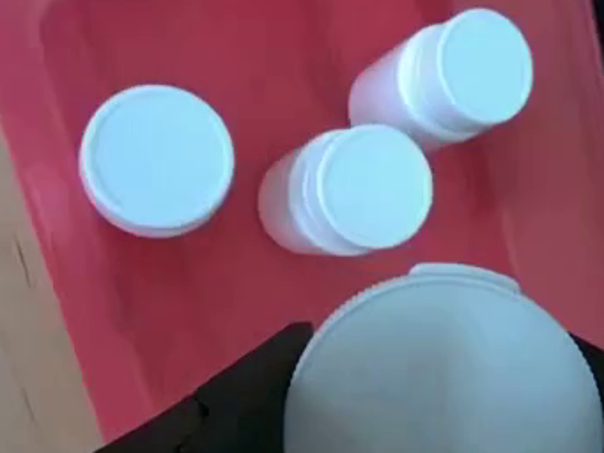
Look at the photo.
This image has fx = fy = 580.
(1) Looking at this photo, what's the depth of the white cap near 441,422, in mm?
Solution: I'd estimate 76 millimetres.
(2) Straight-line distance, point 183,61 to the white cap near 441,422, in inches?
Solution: I get 7.1 inches.
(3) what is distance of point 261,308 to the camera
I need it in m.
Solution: About 0.227 metres from the camera.
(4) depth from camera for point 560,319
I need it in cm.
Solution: 24.2 centimetres, roughly.
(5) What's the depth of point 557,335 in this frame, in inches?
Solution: Its depth is about 3.0 inches.
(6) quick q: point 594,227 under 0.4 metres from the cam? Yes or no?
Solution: yes
